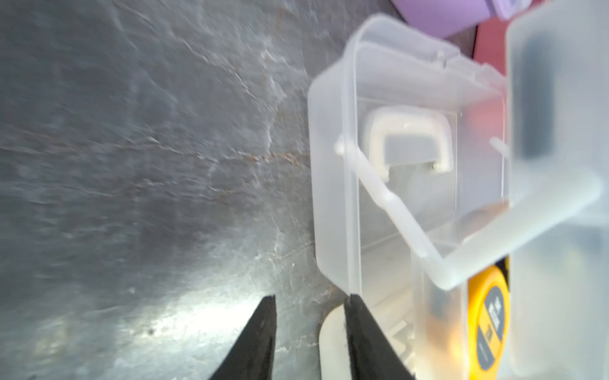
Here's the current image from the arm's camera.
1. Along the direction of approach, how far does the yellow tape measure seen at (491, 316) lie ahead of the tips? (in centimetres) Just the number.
0.6
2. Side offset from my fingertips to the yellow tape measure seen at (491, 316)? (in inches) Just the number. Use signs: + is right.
+3.6
